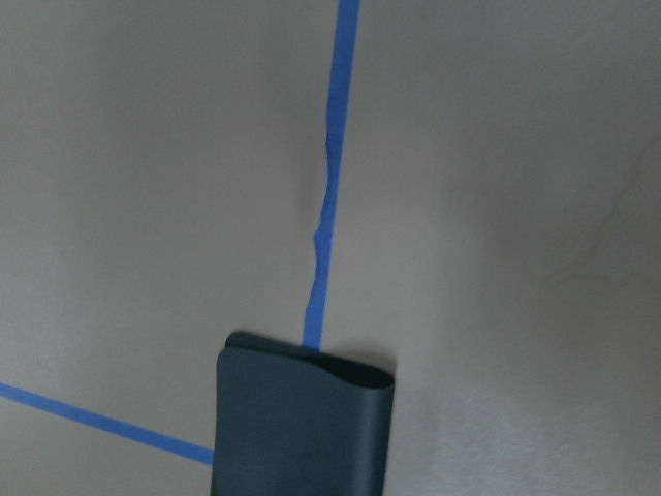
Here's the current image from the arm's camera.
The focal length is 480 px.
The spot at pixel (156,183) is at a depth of 0.260 meters.
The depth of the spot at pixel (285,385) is 0.249 meters.
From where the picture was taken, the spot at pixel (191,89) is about 0.245 meters away.
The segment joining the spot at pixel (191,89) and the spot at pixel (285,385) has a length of 0.161 meters.
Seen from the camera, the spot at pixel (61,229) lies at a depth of 0.286 meters.
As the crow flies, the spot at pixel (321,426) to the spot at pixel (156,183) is 0.156 meters.
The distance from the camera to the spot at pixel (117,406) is 0.295 meters.
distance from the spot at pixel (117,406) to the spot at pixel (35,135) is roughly 0.170 meters
